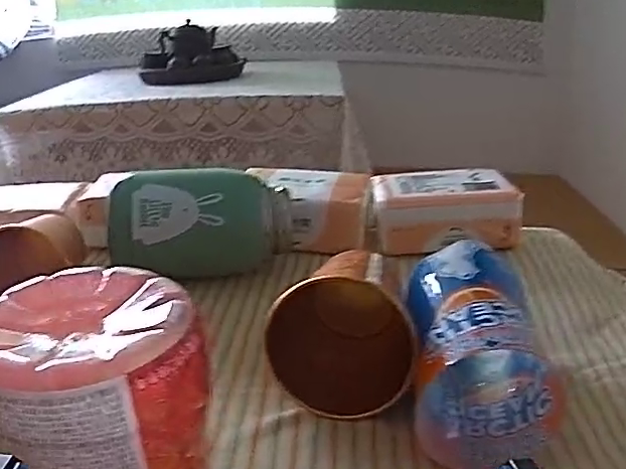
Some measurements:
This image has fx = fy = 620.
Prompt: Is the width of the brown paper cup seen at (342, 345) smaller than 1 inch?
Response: no

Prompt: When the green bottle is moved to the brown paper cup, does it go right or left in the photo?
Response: right

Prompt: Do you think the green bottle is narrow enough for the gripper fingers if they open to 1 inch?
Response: no

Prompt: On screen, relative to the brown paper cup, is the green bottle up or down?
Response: up

